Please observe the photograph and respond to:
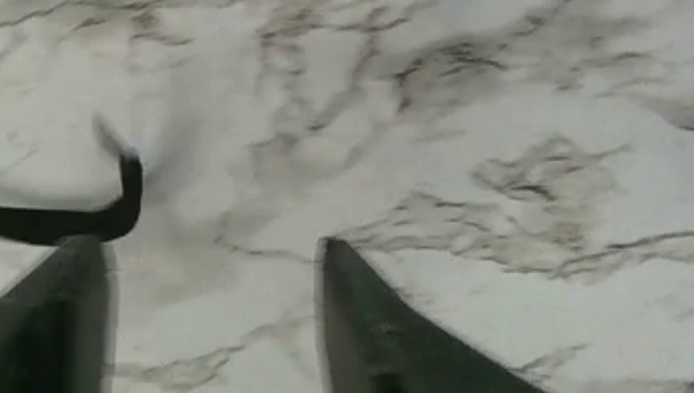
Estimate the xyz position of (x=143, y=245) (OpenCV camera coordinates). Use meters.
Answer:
(-0.058, 0.014, 0.246)

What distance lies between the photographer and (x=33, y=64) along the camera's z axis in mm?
215

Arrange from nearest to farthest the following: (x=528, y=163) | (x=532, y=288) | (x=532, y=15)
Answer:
(x=532, y=15) → (x=528, y=163) → (x=532, y=288)

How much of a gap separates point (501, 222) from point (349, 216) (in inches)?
1.52

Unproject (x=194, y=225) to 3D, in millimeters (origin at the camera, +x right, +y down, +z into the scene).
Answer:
(-42, 8, 240)

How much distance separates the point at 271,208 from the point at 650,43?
10.0 centimetres

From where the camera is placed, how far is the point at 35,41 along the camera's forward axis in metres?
0.21

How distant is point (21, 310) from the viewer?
104 mm

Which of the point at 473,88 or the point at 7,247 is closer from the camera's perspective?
the point at 473,88

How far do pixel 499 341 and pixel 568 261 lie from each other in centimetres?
3.3

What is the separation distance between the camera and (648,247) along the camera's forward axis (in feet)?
0.76

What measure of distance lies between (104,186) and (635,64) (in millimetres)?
136

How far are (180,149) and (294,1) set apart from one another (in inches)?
2.06

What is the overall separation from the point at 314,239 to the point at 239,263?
0.02 meters

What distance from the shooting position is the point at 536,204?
22.6 centimetres

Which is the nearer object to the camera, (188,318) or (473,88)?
(473,88)

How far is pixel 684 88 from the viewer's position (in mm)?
205

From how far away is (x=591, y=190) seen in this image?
223mm

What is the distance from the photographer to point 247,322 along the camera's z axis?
25.9cm

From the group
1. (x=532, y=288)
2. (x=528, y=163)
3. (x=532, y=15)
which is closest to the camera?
(x=532, y=15)

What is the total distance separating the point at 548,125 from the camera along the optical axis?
0.21 m

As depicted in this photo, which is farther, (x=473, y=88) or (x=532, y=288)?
(x=532, y=288)

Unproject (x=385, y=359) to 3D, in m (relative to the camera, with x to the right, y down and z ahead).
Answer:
(0.004, 0.018, 0.100)
